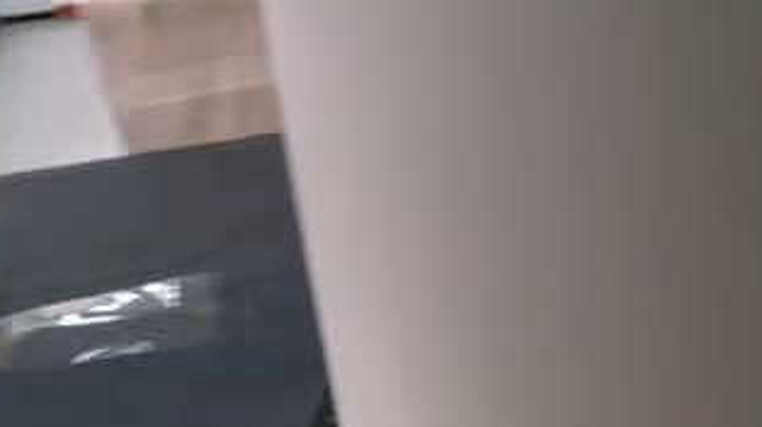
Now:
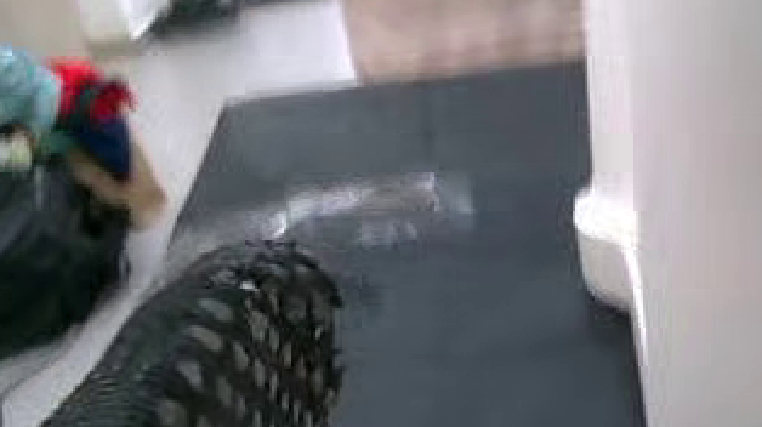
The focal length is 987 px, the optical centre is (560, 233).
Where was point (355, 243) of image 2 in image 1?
[83, 359]
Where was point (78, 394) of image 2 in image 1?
on the gripper
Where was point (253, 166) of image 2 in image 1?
out of view
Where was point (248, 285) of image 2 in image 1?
on the gripper
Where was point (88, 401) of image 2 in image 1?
on the gripper
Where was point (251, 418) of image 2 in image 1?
on the gripper
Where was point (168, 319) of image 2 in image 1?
on the gripper
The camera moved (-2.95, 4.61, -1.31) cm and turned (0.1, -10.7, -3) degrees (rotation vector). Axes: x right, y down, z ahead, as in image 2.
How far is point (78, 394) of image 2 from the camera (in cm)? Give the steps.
Same point in image 1: it moves with the camera, so can't triangulate
Estimated depth ≈ 6.8 cm
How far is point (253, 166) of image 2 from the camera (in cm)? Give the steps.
Same point in image 1: out of view, so can't triangulate
Estimated depth ≈ 57.0 cm
